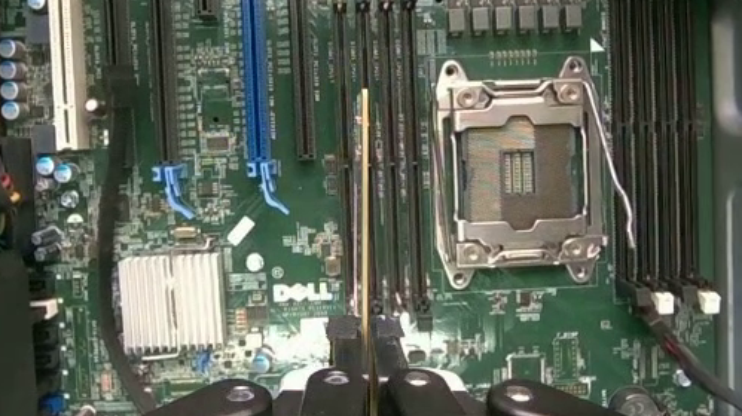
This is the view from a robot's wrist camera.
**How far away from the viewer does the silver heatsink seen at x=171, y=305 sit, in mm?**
approx. 261 millimeters

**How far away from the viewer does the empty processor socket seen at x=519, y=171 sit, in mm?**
approx. 265 millimeters

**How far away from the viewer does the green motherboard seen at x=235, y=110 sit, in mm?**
approx. 265 millimeters

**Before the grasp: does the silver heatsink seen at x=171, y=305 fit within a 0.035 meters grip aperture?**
no

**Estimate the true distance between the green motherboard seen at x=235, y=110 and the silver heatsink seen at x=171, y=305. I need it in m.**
approx. 0.092 meters

